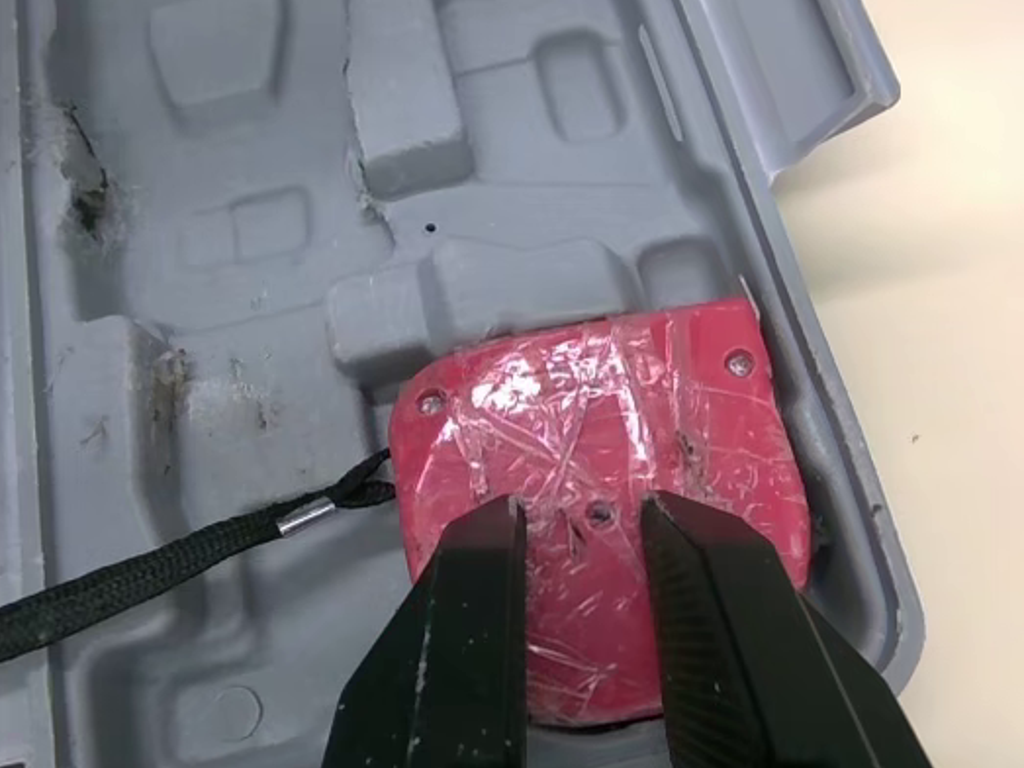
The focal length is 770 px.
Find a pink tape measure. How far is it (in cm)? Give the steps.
Position in the image: (605, 455)
Edges: (569, 327), (641, 718)
Apparent size = sqrt((641 - 569)^2 + (718 - 327)^2) = 398 px
True size: about 5.6 cm
Distance = focal length * true size / apparent size = 770 * 5.6 / 398 = 10.8 cm
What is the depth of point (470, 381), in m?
0.113
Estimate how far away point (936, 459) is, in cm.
12.6
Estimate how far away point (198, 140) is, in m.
0.141
